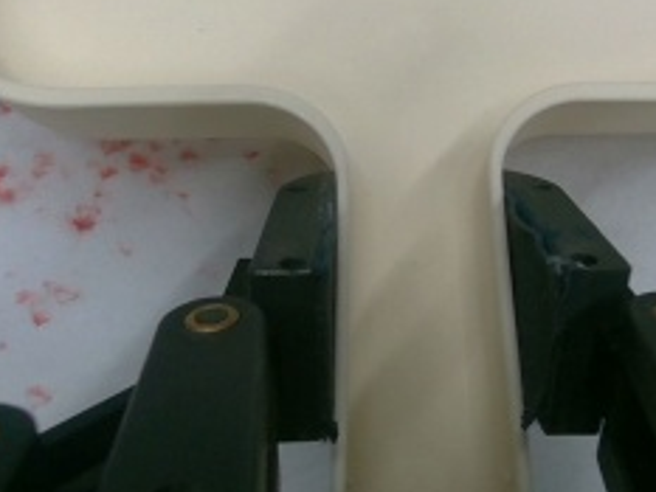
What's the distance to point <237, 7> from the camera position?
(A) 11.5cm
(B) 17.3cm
(A)
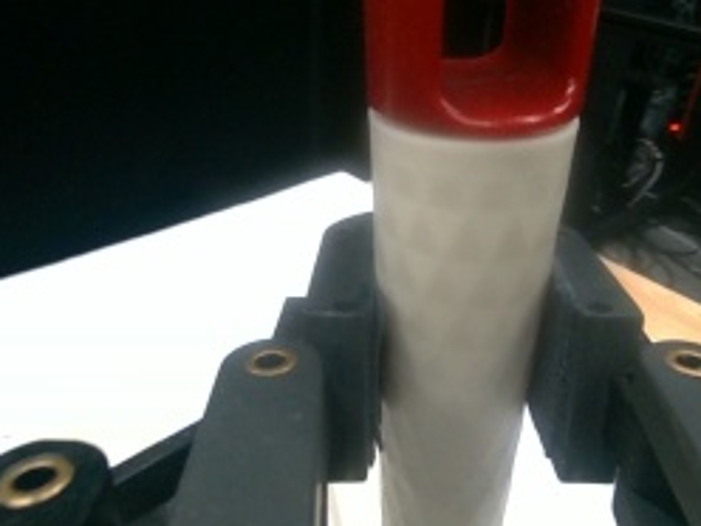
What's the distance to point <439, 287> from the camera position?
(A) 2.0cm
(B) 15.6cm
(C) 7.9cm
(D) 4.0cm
(C)
